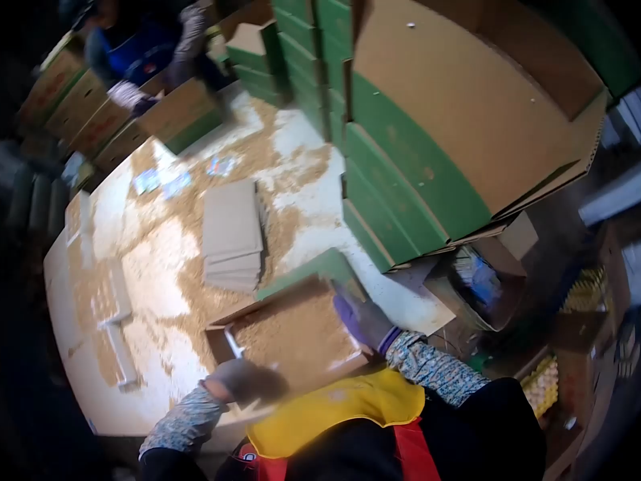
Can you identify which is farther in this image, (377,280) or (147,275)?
(147,275)

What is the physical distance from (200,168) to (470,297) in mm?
990

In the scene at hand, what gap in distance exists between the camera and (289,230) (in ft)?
2.366

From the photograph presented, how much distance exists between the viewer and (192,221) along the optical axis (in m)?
0.750

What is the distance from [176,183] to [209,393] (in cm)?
76.0

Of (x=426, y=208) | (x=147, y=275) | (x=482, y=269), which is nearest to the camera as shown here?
(x=426, y=208)

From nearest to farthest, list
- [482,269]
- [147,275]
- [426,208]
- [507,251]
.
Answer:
1. [426,208]
2. [507,251]
3. [482,269]
4. [147,275]

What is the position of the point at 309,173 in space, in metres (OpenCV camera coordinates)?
(-0.034, -0.211, 0.756)

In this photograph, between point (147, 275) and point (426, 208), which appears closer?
point (426, 208)

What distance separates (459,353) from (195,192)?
5.311 ft

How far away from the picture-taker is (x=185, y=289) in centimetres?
70.8

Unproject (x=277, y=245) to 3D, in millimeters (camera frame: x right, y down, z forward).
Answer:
(-125, 14, 713)

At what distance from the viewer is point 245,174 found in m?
0.773

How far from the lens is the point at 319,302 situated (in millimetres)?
499

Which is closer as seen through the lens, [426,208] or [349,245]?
[426,208]

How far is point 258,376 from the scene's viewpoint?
0.461 m

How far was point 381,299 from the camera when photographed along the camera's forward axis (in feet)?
2.170

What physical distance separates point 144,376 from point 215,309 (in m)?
0.491

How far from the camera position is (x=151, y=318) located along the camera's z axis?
71.7cm

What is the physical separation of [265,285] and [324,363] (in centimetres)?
29.4

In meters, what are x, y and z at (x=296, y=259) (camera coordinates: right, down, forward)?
(-0.069, 0.055, 0.702)

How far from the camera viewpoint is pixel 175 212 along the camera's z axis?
0.768 metres

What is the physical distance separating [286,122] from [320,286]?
1.988 ft
